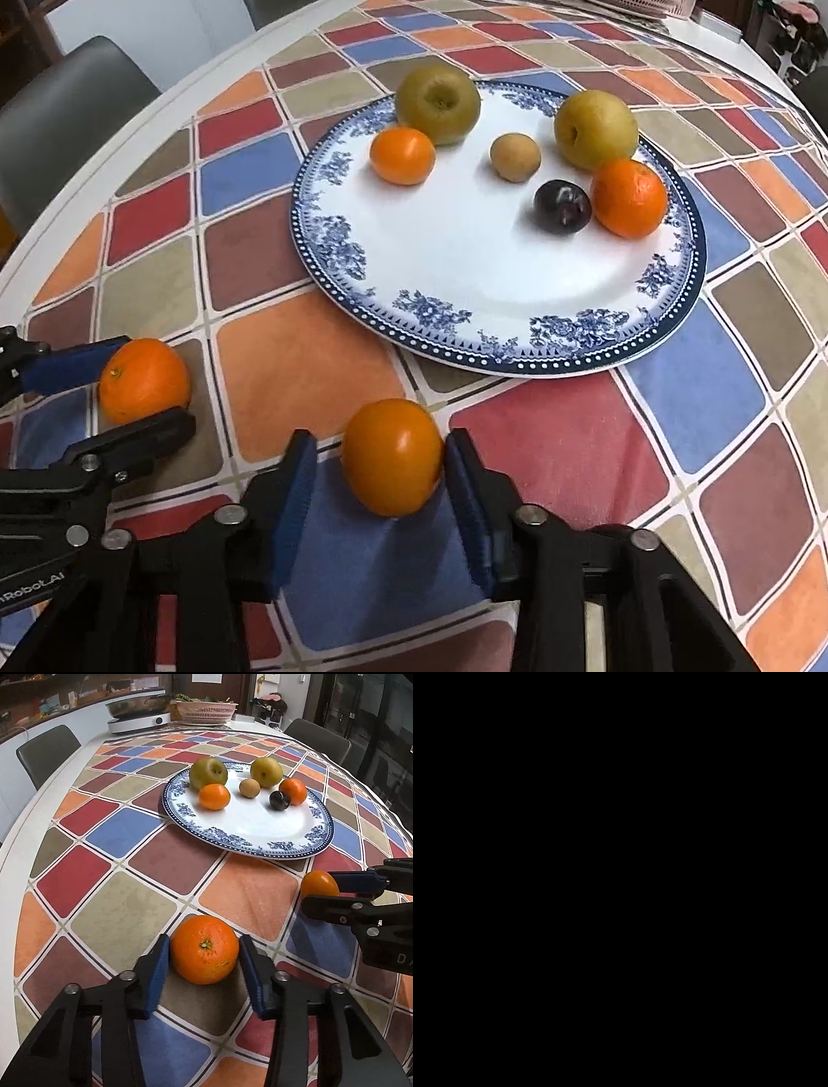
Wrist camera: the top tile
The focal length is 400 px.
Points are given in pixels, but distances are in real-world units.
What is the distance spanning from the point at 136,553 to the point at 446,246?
0.538 ft

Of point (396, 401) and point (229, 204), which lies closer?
point (396, 401)

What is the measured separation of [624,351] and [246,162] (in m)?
0.245

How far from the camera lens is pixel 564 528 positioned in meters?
0.075

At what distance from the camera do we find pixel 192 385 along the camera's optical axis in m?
0.154

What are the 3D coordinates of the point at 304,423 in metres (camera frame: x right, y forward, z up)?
(-0.041, 0.144, -0.034)

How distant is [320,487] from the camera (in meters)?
0.132

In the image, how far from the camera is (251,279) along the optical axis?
179 mm

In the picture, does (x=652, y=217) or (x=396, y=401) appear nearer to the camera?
(x=396, y=401)

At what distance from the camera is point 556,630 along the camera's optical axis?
0.049 metres

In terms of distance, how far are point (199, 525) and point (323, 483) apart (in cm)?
6.7

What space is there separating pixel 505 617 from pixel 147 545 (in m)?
0.110

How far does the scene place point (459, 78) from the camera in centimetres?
18.6

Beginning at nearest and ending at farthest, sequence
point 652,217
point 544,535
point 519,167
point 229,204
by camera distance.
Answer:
1. point 544,535
2. point 652,217
3. point 519,167
4. point 229,204

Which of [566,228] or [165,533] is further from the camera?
[566,228]

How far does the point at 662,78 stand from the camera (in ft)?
0.948

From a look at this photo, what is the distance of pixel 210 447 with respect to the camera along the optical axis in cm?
14.0

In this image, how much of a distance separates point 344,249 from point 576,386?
0.113 metres

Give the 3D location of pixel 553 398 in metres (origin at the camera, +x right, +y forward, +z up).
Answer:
(0.053, 0.144, -0.024)

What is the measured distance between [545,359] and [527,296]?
0.116 ft

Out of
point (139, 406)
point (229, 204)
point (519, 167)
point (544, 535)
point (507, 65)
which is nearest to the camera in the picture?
point (544, 535)

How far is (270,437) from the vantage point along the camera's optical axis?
0.142 m

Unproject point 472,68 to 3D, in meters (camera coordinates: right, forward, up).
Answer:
(0.055, 0.280, 0.226)
